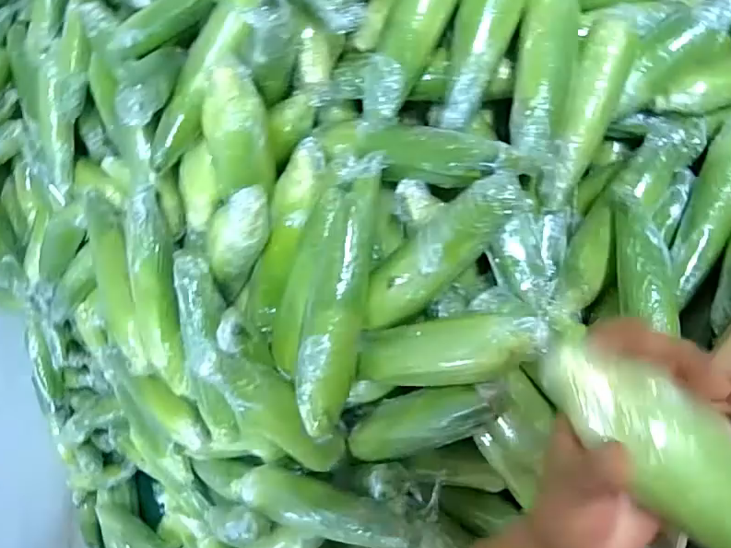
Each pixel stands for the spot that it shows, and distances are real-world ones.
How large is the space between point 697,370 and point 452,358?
0.834ft

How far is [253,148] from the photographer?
52.1 cm

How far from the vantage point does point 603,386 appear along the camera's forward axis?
0.22m

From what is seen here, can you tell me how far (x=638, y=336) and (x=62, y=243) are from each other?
78.4cm

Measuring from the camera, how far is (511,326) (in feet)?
1.35

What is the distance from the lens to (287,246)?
550mm

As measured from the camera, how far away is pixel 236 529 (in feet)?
1.86

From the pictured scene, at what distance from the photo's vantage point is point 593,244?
1.777ft

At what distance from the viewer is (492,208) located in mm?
429

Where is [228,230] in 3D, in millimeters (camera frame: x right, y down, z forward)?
(-123, -42, 506)

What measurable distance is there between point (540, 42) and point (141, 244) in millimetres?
447

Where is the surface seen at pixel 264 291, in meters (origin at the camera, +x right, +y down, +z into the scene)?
(-0.103, 0.017, 0.576)

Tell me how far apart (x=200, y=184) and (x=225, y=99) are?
0.406ft

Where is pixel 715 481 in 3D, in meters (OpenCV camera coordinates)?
(0.164, 0.090, 0.215)

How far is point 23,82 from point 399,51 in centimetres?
63.2

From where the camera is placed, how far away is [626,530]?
25.1 cm

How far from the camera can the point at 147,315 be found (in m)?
0.60
